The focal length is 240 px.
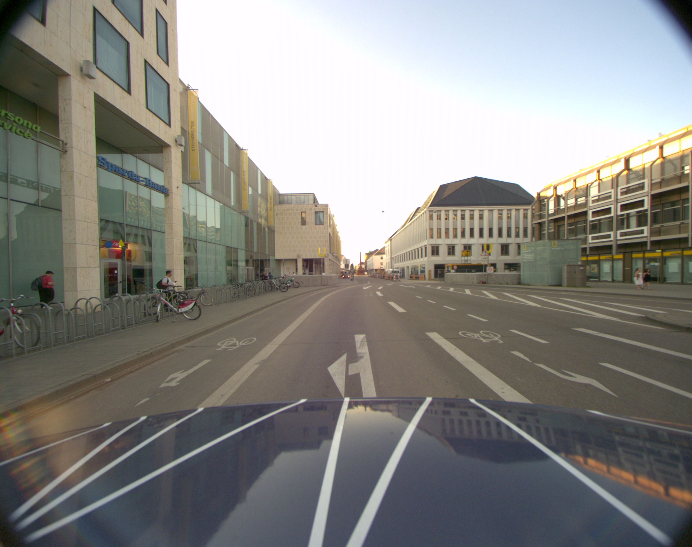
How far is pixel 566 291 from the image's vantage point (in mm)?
16175

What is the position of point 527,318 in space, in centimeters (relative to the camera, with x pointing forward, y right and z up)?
(732, 541, -127)

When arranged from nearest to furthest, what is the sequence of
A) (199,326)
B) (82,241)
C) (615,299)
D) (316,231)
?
(199,326), (82,241), (615,299), (316,231)

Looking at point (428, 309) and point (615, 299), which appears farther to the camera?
point (615, 299)

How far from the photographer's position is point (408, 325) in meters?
7.04

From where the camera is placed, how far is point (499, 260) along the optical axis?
1728 inches

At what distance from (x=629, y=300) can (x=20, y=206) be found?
27.8 m

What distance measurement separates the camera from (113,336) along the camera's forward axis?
6.74m

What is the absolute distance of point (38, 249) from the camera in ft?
35.4

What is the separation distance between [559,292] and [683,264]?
14.6m

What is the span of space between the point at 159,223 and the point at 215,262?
7.48 m

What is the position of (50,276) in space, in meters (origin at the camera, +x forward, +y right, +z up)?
(10.63, -12.99, 0.00)

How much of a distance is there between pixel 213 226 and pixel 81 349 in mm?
21447

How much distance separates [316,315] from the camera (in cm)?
931

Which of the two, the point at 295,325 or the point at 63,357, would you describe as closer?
the point at 63,357

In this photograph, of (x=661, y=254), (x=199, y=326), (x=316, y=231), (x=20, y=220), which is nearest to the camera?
(x=199, y=326)

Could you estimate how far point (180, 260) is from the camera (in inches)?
591

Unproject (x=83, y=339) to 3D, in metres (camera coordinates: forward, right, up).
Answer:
(6.54, -7.11, -1.69)

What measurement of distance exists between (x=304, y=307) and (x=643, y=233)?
30.6 metres

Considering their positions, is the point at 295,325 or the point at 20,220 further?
the point at 20,220

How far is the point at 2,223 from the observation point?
381 inches

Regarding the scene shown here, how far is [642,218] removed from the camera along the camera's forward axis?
2264 centimetres

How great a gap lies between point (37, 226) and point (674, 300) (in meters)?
29.4
